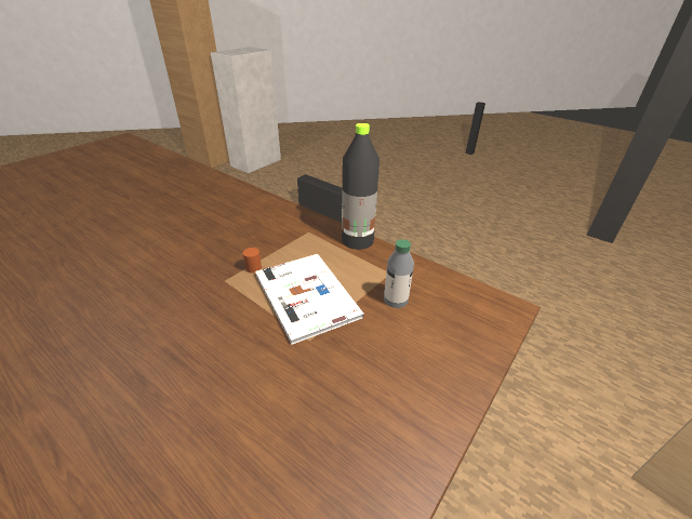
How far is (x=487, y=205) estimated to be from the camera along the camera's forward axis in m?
2.662

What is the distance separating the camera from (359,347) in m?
0.739

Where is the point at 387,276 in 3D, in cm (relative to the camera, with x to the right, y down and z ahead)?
(8.8, 3.5, 79.7)

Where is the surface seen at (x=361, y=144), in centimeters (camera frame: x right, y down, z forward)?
(3.5, -25.9, 85.3)

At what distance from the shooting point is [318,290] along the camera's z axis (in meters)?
0.850

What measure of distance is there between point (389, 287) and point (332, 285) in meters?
0.137

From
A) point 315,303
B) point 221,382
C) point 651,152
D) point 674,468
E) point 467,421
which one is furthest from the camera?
point 651,152

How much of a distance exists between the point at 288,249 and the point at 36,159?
1.165 m

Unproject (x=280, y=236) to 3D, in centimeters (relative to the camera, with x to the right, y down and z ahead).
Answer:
(-18.0, -6.4, 104.5)

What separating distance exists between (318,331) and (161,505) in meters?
0.366

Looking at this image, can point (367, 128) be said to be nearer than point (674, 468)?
Yes

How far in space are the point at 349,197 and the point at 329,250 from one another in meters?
0.158

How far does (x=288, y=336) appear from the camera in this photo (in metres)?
0.756

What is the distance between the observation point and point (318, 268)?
91.2cm

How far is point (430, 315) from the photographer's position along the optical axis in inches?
31.98

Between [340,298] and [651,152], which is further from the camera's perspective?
[651,152]

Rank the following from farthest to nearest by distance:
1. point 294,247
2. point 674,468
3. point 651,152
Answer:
point 651,152, point 674,468, point 294,247

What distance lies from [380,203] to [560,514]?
1.954 metres

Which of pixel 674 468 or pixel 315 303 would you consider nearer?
pixel 315 303

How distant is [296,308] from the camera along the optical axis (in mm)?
803

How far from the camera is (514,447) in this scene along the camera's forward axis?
51.19 inches

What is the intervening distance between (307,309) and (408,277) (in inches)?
8.71

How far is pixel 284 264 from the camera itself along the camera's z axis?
3.031 feet
